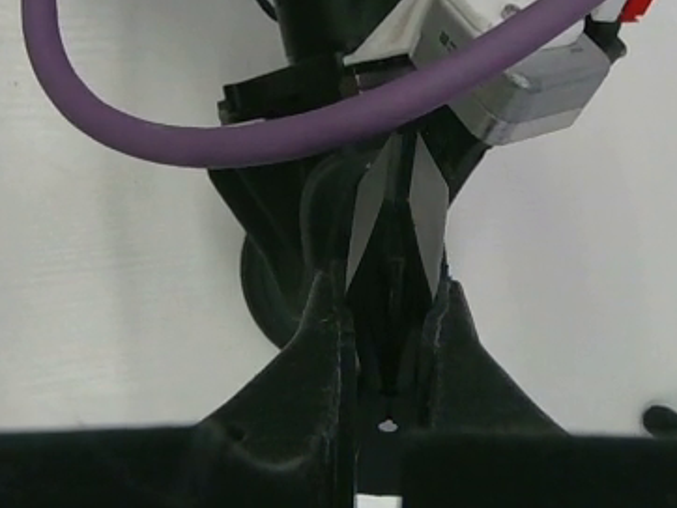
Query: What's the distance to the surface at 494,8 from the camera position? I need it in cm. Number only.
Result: 17.6
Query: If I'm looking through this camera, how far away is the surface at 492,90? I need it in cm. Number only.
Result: 17.5
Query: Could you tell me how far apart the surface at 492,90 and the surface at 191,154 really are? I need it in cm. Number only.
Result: 7.3
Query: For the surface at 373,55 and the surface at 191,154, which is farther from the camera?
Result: surface at 373,55
